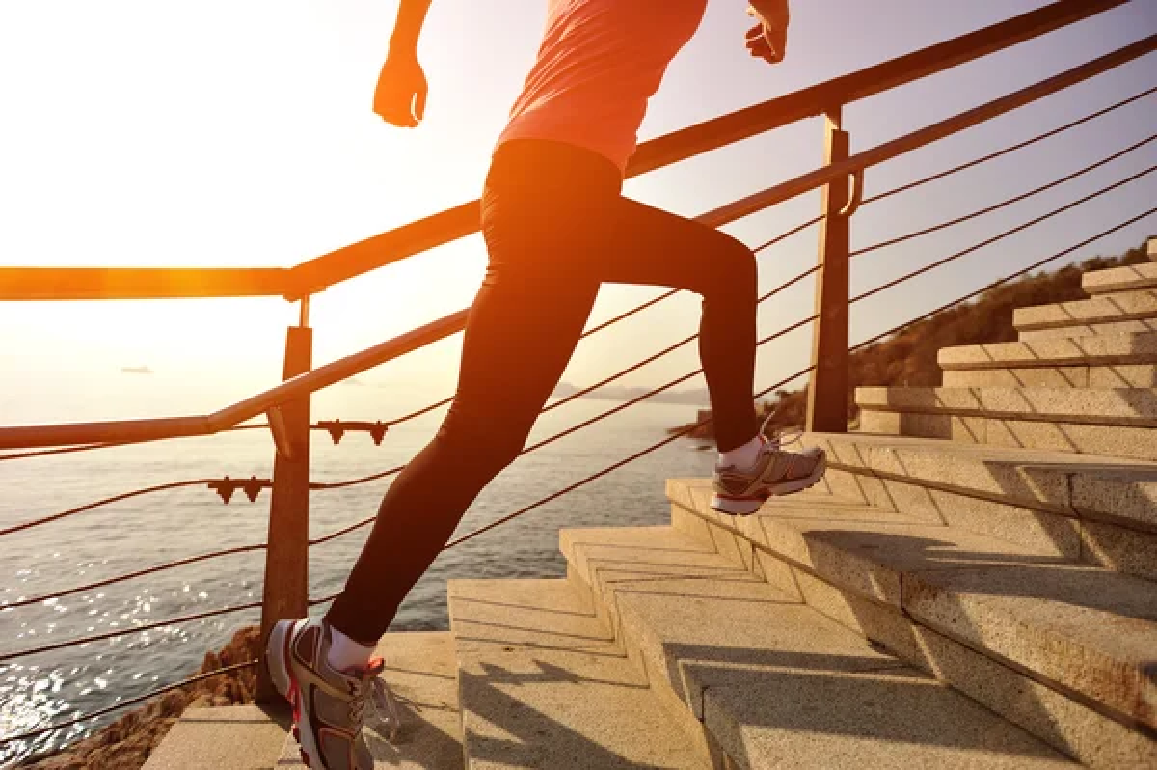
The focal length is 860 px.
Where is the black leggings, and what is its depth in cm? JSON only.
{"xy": [537, 344], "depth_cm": 123.9}
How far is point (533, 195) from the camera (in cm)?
126.3
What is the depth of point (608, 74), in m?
1.323
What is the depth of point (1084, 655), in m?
1.077
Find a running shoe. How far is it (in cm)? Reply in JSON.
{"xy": [766, 477], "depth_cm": 179.4}
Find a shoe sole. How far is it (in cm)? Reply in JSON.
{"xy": [770, 493], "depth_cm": 182.3}
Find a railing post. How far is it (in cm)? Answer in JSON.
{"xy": [288, 502], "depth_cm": 181.6}
